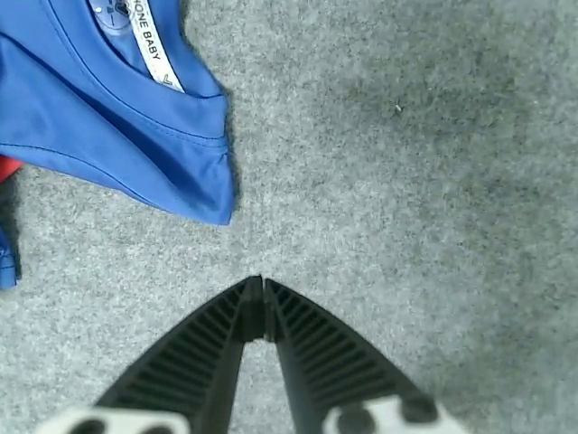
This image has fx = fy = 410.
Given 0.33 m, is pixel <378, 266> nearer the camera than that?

Yes.

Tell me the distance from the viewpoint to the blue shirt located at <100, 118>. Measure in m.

Approx. 0.197 m.

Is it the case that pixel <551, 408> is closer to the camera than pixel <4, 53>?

No.

